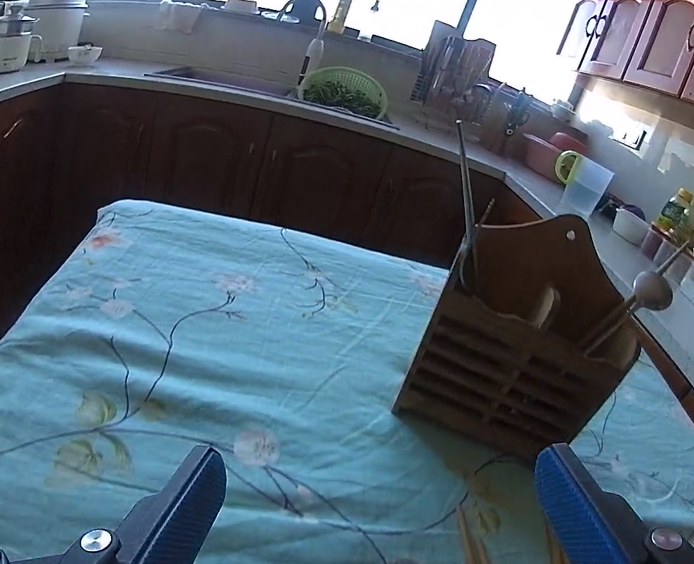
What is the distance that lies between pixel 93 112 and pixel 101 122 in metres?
0.045

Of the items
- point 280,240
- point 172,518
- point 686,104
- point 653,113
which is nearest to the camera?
point 172,518

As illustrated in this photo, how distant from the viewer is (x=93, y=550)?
61 millimetres

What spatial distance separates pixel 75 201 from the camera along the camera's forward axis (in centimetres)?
123.0

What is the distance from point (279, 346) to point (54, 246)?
136.9 cm

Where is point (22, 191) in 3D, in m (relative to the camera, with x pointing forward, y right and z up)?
(1.016, -0.962, 0.296)

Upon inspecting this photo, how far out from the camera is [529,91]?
177.7 cm

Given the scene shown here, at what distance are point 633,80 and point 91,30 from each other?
205.6 centimetres

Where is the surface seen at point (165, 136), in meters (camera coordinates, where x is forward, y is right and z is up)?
(1.168, -0.537, 0.438)

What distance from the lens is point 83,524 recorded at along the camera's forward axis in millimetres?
179

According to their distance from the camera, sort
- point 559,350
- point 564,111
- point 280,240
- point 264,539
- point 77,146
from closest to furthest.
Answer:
point 264,539
point 559,350
point 280,240
point 77,146
point 564,111

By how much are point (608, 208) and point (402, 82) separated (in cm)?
91.3

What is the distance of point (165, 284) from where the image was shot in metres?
0.385

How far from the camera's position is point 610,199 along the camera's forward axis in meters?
1.367

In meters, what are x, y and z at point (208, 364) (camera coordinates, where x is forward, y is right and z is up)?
(0.315, -0.105, -0.060)

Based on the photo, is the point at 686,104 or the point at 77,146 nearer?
the point at 686,104

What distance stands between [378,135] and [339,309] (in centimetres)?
90.2

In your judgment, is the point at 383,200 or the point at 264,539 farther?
the point at 383,200

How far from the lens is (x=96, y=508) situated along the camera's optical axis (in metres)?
0.190

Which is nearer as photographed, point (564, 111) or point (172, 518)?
point (172, 518)

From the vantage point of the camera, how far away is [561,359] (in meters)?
0.267

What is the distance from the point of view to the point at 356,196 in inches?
51.33

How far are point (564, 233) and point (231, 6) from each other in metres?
1.727
